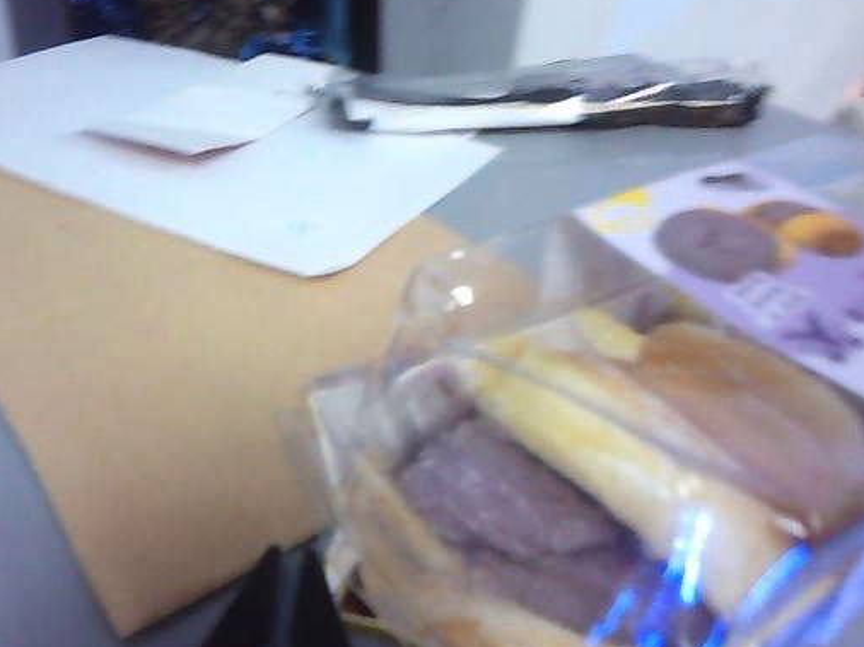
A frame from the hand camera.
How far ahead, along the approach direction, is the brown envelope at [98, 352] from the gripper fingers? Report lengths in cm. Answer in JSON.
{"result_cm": 8.7}
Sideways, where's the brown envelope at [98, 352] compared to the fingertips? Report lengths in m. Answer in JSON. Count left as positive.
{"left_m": 0.057}
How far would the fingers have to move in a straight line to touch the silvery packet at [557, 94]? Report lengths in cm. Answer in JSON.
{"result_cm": 29.8}
